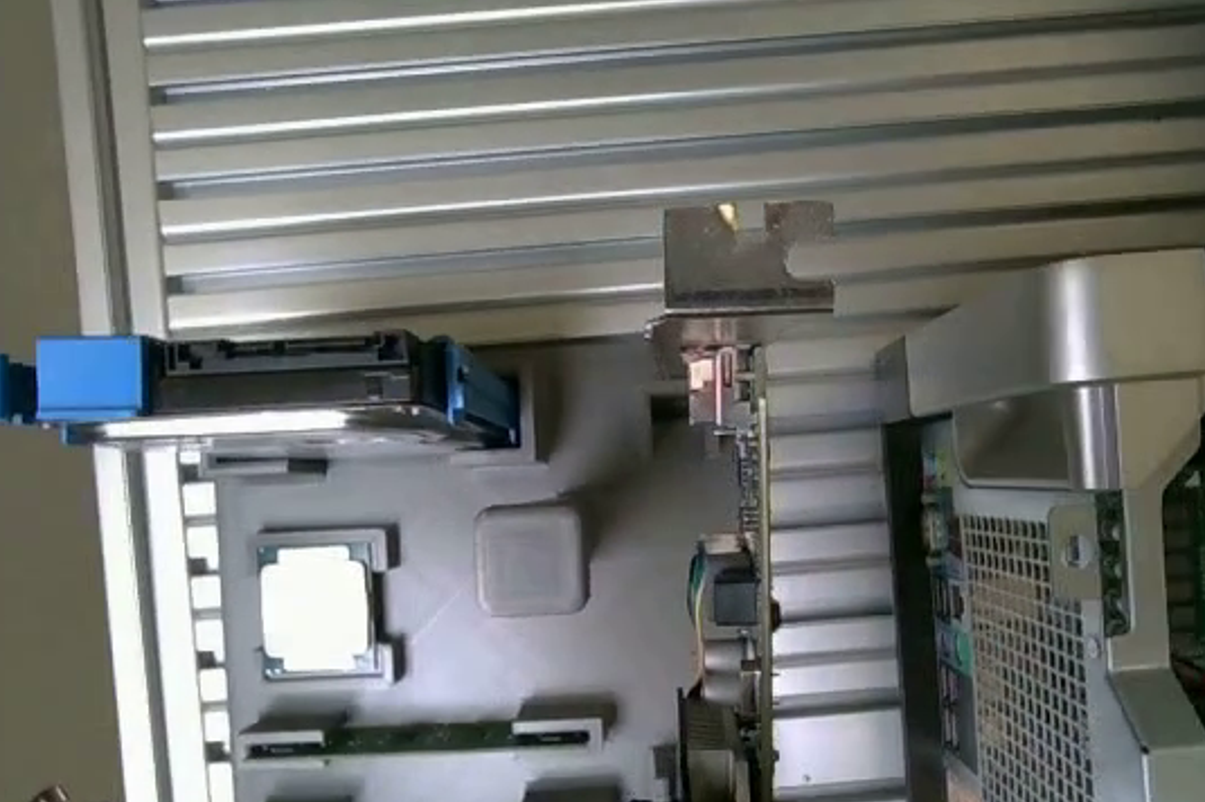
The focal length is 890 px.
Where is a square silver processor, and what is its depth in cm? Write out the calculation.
Position in the image: (316, 573)
Opposite edges: (322, 532), (328, 677)
Size in the image = sqrt((328 - 322)**2 + (677 - 532)**2) = 145 px
Actual size ~ 5.9 cm
Depth = focal length * actual size / size in the image = 890 * 5.9 / 145 = 36.2 cm
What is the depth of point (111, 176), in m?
0.383
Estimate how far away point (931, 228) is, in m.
0.377
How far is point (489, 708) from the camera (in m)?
0.374
